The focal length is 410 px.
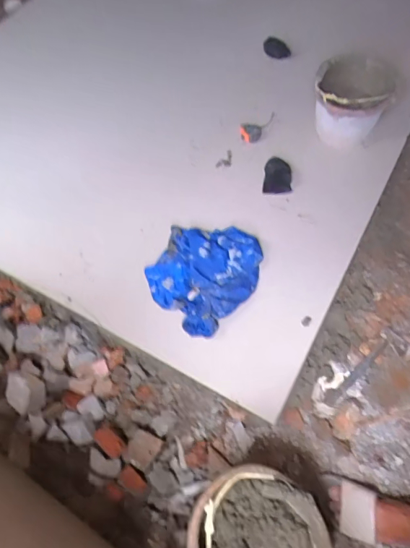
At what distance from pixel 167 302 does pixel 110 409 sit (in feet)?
1.07

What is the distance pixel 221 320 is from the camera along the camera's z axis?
3.636ft

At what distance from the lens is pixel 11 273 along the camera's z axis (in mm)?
1243

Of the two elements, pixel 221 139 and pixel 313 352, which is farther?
pixel 221 139

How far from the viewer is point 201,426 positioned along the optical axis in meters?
1.08

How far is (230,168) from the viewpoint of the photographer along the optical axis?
1451mm

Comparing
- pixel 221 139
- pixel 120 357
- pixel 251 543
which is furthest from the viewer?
pixel 221 139

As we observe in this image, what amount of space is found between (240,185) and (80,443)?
1.02m

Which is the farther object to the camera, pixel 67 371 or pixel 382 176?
pixel 382 176

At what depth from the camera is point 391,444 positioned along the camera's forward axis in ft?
3.38

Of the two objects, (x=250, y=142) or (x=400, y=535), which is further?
(x=250, y=142)

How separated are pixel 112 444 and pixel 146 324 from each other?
314 mm

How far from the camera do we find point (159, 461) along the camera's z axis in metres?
1.00

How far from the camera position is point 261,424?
1.05m

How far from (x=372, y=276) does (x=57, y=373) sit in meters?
0.94

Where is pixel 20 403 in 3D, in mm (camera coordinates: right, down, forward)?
(-477, 335, 1056)

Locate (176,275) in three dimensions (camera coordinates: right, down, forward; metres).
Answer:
(-0.082, 0.005, 1.172)

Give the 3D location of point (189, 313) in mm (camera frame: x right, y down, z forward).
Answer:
(-43, 109, 1127)

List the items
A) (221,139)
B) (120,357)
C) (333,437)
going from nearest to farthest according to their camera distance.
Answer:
(333,437) < (120,357) < (221,139)

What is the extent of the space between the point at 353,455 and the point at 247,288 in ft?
1.63

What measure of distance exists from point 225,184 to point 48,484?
3.559 ft

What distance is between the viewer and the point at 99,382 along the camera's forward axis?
1114 millimetres

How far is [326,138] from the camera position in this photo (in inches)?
50.28
